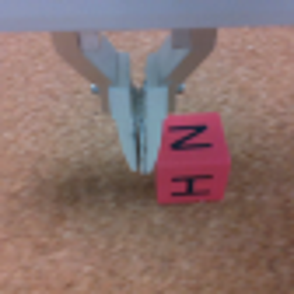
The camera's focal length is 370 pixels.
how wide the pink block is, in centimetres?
~3 centimeters
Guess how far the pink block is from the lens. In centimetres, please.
~17 centimeters
